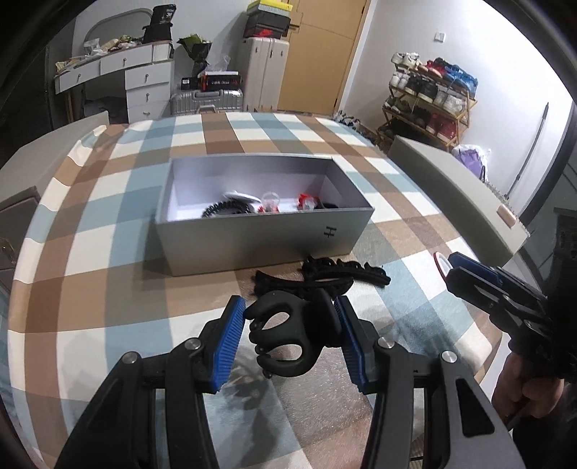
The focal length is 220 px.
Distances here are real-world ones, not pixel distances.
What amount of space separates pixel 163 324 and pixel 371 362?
15.2 centimetres

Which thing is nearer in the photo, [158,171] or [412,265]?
[412,265]

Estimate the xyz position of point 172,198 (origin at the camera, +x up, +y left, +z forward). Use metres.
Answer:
(0.047, 0.115, 0.194)

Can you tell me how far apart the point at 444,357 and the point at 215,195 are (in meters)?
0.247

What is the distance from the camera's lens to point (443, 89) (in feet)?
2.970

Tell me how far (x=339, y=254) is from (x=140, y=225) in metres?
0.219

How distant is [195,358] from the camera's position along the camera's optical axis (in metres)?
0.069

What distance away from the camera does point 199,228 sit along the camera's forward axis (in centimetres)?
14.7

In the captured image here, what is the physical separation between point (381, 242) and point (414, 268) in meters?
0.055

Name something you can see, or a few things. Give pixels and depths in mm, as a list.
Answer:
- white dresser (144, 83): 953 mm
- grey box (267, 245): 183 mm
- checked tablecloth (108, 217): 201 mm
- shoe rack (429, 97): 993 mm

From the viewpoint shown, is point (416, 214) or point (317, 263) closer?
point (317, 263)

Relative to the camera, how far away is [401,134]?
1399 mm

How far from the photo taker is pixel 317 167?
0.818 ft

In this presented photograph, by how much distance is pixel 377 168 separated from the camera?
0.412 metres

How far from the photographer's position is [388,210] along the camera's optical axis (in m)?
0.314

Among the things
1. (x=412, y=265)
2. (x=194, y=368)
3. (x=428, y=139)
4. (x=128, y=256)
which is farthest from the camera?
(x=428, y=139)

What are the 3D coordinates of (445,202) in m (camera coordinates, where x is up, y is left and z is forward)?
(0.097, -0.346, 0.396)

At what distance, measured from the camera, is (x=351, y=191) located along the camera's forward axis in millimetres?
219
